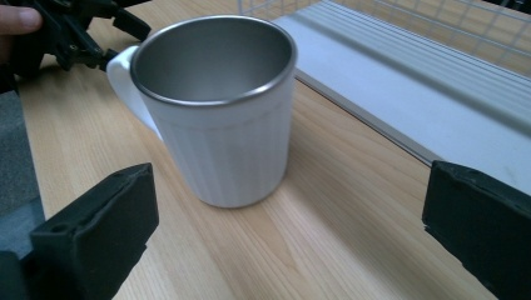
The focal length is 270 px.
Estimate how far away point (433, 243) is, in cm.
17.5
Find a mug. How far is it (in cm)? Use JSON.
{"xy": [216, 106], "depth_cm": 11.8}
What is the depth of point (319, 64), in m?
0.289
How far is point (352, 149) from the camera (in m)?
0.228
